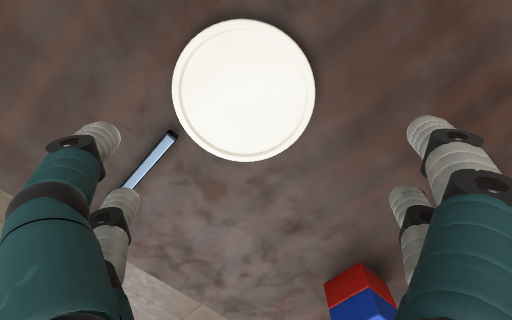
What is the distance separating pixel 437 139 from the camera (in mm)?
98

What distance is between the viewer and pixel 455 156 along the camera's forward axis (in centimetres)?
8.6

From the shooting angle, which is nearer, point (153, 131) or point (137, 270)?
point (153, 131)

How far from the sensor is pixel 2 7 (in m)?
0.184

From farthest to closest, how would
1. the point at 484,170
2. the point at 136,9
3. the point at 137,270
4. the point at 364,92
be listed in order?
the point at 137,270 > the point at 364,92 > the point at 136,9 > the point at 484,170

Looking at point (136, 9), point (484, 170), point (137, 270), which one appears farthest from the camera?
point (137, 270)

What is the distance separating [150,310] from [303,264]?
180.7 centimetres

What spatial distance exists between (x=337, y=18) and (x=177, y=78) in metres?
0.116

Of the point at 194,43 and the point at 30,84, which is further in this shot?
the point at 30,84

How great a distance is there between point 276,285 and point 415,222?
23.2 cm

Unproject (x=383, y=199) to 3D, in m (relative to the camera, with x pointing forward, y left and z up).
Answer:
(0.251, -0.116, -0.036)

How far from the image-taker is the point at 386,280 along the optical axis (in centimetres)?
30.3

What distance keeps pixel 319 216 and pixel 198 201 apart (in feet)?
0.376

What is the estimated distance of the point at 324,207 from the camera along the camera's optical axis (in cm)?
25.7

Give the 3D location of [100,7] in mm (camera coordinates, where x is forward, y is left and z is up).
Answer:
(183, 103, 101)

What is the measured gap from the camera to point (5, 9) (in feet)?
0.607

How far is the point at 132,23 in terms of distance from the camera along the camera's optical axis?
0.614 ft

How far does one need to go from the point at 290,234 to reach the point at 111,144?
0.653 feet

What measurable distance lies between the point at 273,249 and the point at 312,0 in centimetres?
22.2

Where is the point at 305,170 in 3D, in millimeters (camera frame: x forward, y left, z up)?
(239, -43, -9)

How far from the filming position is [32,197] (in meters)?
0.072

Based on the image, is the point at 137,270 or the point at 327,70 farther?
the point at 137,270

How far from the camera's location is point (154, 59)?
19.8cm
